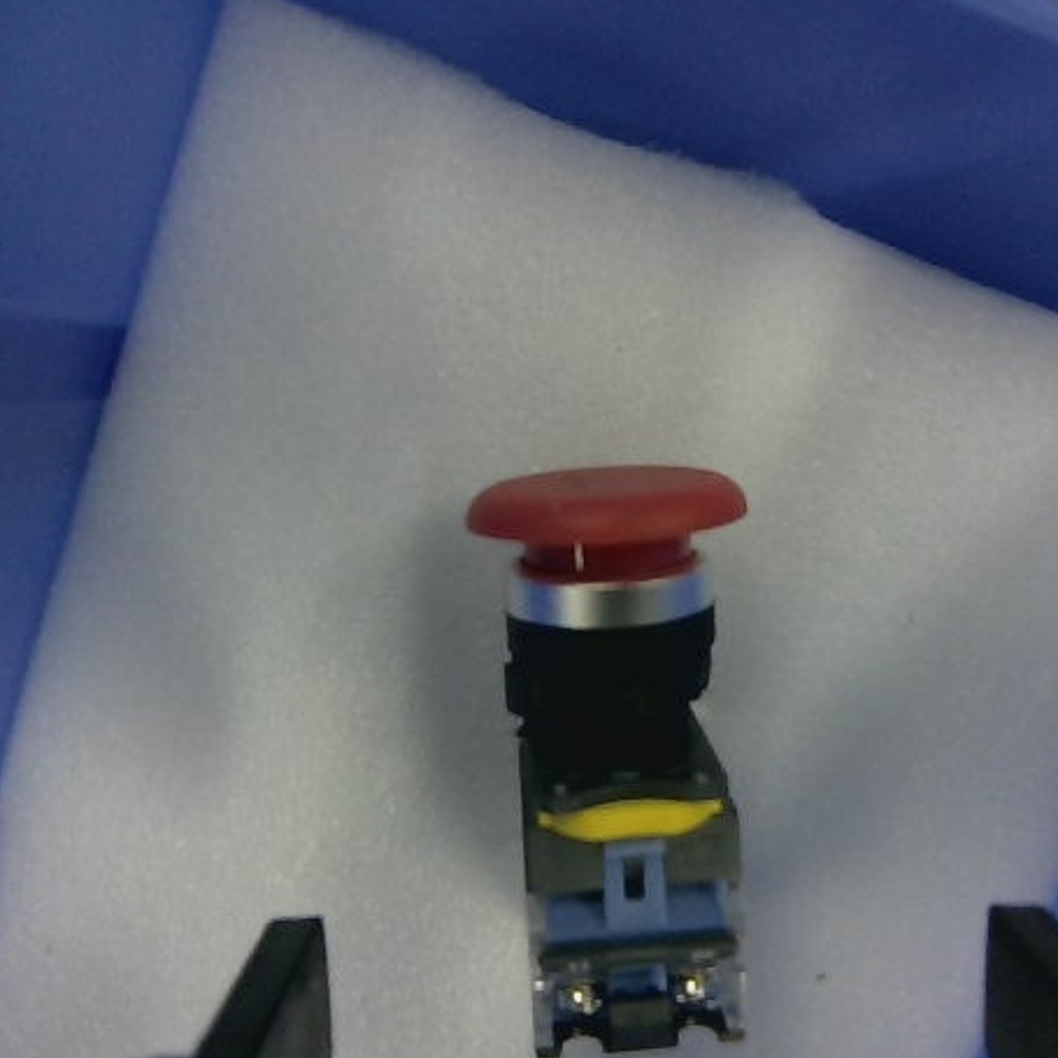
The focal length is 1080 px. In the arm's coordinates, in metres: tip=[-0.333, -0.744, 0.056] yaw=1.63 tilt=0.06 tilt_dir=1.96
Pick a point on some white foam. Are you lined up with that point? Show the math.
White foam: pixel (422, 294)
Where the gripper would land: (649, 933)
Gap right in the picture ≈ -0.032 m
Gap up in the picture ≈ 0.096 m
Picture right, in the arm's axes = (cos(yaw), sin(yaw)) = (cos(1.63), sin(1.63)) = (-0.059, 0.998)
Picture up, in the arm's axes = (-sin(yaw), cos(yaw)) = (-0.998, -0.059)
Move = gap right * picture right + gap up * picture up = -0.032 * (-0.059, 0.998) + 0.096 * (-0.998, -0.059) = (-0.094, -0.038) m
Goal = tip + move = (-0.333, -0.744) + (-0.094, -0.038) = (-0.427, -0.782) m
Length of the move = sqrt((-0.094)^2 + (-0.038)^2) = 0.101 m
Lined up (within 0.02 m)? 0.101 >= 0.02, so no
